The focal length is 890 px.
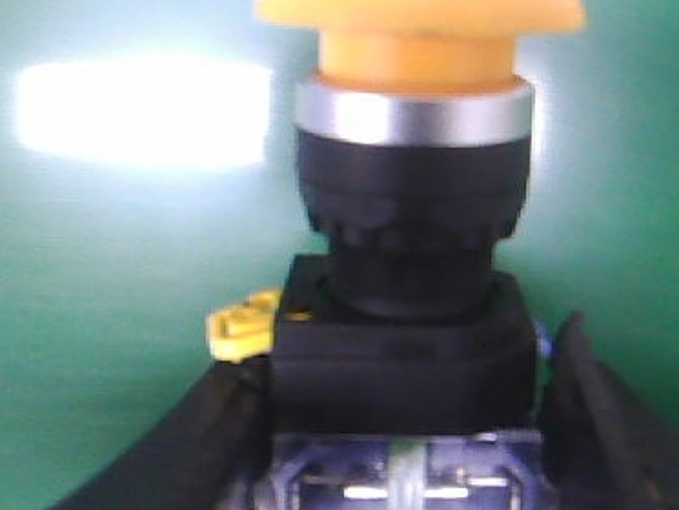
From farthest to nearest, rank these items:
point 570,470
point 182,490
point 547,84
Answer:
point 547,84, point 570,470, point 182,490

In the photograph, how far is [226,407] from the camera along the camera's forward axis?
104 mm

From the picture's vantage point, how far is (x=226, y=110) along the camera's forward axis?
142 mm

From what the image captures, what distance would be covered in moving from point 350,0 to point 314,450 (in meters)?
0.055

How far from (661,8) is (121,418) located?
11.0 centimetres

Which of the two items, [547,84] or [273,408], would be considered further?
[547,84]

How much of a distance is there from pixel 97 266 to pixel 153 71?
0.108ft

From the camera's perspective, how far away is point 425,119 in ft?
0.320

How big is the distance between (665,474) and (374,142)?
46mm

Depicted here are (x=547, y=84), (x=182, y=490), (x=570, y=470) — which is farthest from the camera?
(x=547, y=84)

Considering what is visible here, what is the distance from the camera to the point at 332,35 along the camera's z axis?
0.338ft

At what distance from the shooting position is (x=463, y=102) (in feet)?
0.321

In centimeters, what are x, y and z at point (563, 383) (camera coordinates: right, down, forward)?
(2.9, 1.6, 11.3)

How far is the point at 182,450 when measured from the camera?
0.093 metres

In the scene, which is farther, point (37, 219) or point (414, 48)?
point (37, 219)

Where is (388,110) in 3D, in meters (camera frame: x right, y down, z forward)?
(0.005, -0.016, 0.098)

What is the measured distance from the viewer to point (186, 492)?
0.085 m

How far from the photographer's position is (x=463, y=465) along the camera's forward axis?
11.5 centimetres

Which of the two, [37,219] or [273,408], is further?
[37,219]

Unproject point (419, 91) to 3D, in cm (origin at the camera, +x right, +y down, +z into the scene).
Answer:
(0.9, -1.8, 9.9)

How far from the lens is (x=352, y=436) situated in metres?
0.110

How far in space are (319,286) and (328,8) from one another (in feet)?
0.122

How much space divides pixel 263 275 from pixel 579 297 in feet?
0.172
